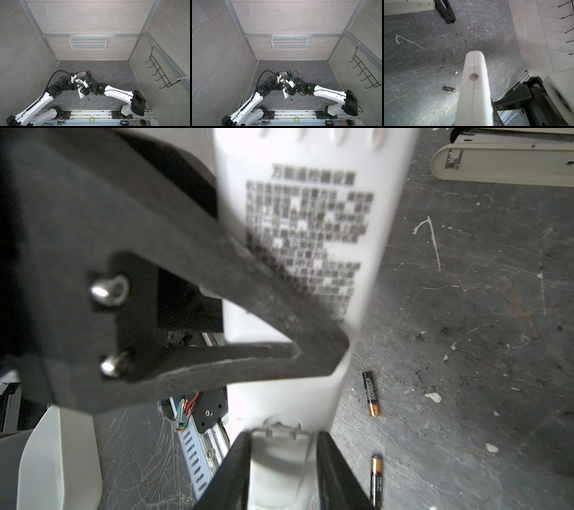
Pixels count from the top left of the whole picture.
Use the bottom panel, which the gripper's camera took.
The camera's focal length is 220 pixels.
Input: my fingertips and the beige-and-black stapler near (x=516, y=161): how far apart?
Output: roughly 33 cm
